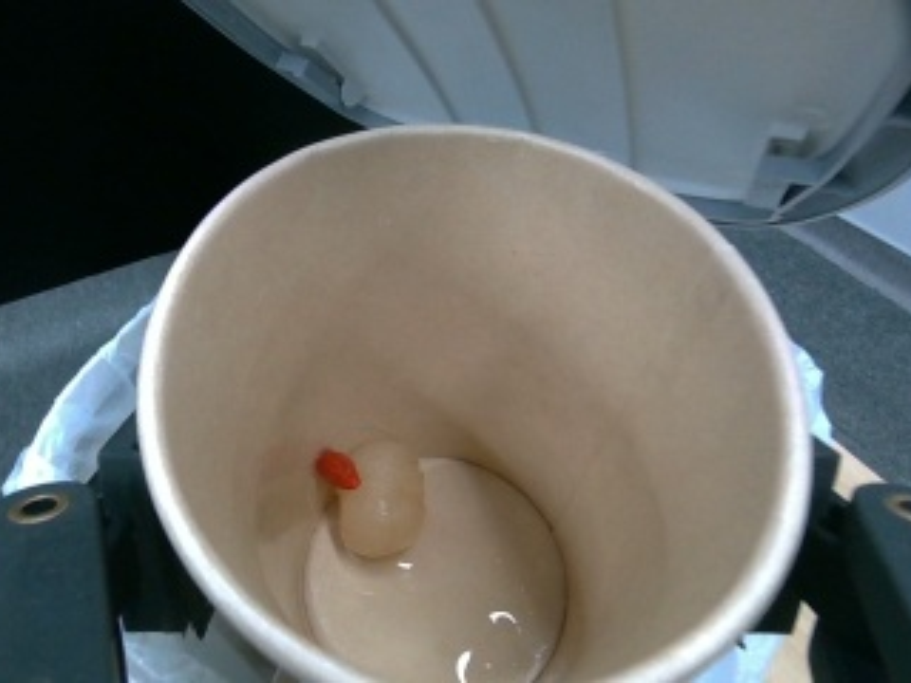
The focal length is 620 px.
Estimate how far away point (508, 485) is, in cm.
17.1
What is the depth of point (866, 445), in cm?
111.1
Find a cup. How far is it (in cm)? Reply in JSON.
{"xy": [465, 328], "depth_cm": 13.8}
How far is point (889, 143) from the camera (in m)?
0.123
